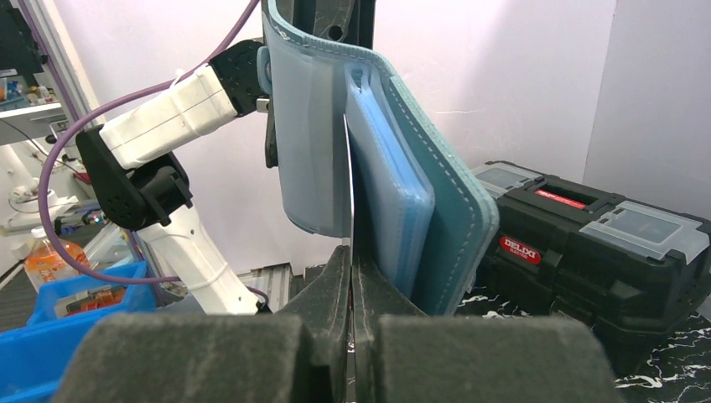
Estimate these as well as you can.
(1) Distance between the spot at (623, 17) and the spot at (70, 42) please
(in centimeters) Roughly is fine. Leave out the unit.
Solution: 103
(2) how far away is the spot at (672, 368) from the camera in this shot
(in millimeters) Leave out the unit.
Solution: 554
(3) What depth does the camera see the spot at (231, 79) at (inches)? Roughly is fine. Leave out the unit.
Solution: 13
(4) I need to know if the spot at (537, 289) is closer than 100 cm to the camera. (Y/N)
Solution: Y
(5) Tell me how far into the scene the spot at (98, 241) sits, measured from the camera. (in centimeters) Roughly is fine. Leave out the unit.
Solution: 104
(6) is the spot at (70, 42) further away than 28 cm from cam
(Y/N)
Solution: Y
